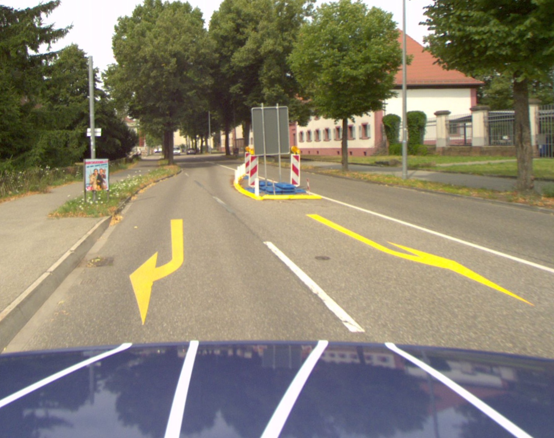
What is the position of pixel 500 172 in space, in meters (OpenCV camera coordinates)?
(9.31, -2.20, 18.87)

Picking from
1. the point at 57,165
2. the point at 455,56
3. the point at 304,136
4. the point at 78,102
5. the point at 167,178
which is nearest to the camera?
the point at 455,56

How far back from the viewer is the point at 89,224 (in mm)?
7667

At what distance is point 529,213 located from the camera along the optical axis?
1043cm

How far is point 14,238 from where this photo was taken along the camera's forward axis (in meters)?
6.27

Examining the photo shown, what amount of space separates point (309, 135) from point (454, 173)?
39.7 meters

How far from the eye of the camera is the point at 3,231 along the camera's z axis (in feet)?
22.0

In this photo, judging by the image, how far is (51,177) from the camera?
44.3 feet

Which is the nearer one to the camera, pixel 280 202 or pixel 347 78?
pixel 280 202

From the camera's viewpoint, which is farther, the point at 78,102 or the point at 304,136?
the point at 304,136

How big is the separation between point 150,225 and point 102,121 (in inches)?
1373

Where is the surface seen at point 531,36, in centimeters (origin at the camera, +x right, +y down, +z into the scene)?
(563, -421, 951)

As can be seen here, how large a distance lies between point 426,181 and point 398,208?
20.4 feet

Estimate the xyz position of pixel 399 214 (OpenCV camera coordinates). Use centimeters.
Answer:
(282, -19, 1026)

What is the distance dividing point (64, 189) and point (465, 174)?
54.8 feet

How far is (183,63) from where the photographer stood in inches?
1089

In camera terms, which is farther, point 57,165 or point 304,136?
point 304,136

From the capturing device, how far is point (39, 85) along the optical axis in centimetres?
1470

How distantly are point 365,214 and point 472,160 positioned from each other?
18472 mm

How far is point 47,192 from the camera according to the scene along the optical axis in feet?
38.7

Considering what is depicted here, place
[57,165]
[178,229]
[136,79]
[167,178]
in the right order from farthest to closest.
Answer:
[136,79] → [167,178] → [57,165] → [178,229]

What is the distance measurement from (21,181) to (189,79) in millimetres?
19508

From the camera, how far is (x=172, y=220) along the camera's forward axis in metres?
8.63
